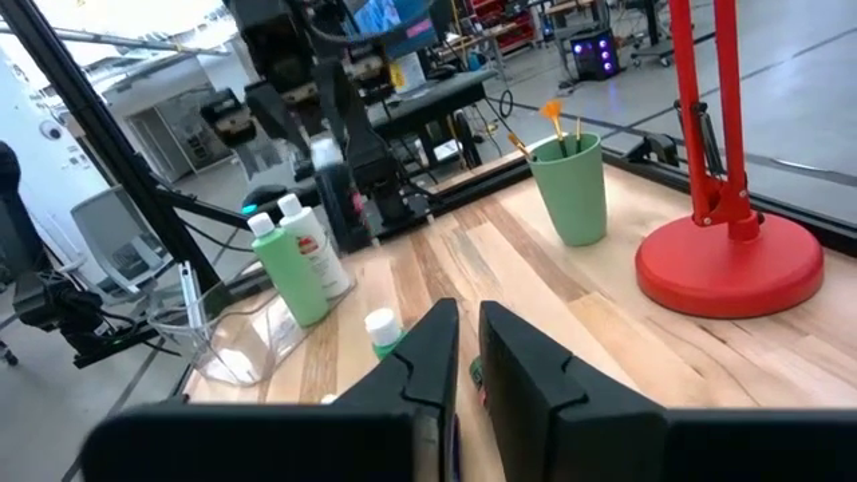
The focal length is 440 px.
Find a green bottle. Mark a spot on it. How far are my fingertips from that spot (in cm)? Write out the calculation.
Where the fingertips would meet: pixel (473, 318), depth ≈ 10.9 cm
Green bottle: pixel (296, 280), depth ≈ 59.4 cm
Ahead = object depth − fingertip depth = 59.4 − 10.9 = 48.5 cm
Right of the fingertips ≈ -19.4 cm
Down from the fingertips ≈ 3.1 cm
Distance = √(ahead² + right² + down²) = √(48.5² + (-19.4)² + 3.1²) = 52.3 cm
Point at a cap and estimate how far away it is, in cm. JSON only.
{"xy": [382, 323], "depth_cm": 37.9}
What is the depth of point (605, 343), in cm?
39.5
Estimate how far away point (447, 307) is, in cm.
9.8
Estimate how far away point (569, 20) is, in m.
4.987
